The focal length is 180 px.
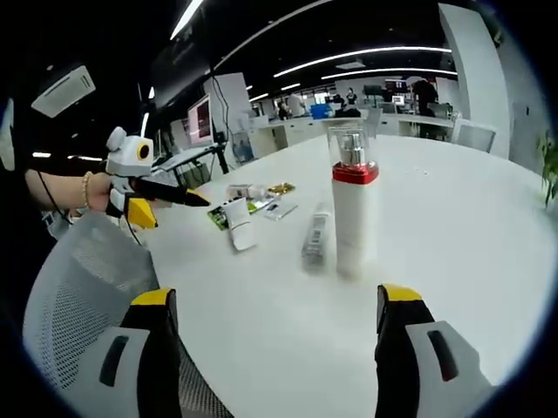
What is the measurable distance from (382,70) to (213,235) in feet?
20.18

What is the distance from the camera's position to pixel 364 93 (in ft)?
14.18

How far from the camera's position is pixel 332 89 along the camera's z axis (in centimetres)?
474.2

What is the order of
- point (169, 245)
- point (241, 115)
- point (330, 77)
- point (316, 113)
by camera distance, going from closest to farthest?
point (169, 245), point (316, 113), point (241, 115), point (330, 77)

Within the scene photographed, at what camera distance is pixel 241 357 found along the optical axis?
0.456 ft

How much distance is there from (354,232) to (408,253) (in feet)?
0.37

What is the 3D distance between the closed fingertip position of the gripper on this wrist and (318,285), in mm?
93

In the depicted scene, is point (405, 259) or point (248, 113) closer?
point (405, 259)

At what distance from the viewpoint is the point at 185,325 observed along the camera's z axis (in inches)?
7.08

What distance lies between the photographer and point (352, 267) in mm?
194

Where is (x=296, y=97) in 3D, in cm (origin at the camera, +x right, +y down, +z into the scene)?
(54.4, -313.0, 446.5)

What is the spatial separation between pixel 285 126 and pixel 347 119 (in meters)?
1.16

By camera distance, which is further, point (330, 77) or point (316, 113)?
point (330, 77)

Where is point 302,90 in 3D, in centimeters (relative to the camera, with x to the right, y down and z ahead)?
(83.2, -377.2, 489.1)

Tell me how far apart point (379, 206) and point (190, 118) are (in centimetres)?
104.1

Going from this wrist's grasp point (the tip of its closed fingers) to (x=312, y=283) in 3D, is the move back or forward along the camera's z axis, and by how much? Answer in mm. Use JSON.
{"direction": "forward", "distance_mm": 81}

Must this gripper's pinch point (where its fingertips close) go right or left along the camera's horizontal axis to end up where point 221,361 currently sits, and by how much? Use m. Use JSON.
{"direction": "left", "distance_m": 0.067}

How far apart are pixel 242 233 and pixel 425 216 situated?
12.52 inches

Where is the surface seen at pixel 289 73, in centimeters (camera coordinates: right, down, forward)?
(42.3, -430.7, 466.2)

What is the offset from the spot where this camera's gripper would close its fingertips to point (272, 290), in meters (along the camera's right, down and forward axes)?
(-0.016, 0.044, 0.085)

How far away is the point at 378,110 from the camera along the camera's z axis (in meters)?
1.62

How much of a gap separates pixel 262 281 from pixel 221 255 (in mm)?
100

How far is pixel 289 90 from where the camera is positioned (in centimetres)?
492.0

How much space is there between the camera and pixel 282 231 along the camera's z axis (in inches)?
12.51

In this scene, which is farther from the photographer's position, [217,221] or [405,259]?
[217,221]

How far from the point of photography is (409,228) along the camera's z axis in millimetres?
237

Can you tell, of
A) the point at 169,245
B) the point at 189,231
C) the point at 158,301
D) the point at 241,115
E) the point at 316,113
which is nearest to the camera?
the point at 158,301
